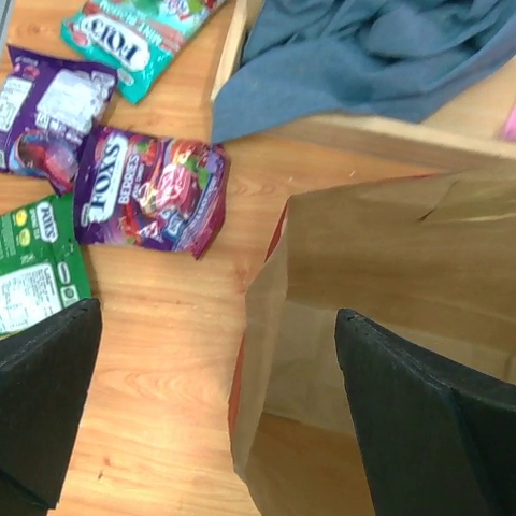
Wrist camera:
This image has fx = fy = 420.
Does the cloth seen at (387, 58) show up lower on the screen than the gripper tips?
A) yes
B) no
B) no
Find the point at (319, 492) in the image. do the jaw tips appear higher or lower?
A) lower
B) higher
B) higher
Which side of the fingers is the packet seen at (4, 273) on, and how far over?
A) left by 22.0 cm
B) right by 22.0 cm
A) left by 22.0 cm
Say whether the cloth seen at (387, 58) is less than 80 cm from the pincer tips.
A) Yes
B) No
A) Yes
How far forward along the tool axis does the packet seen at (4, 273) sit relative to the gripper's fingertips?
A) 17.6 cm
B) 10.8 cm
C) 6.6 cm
A) 17.6 cm
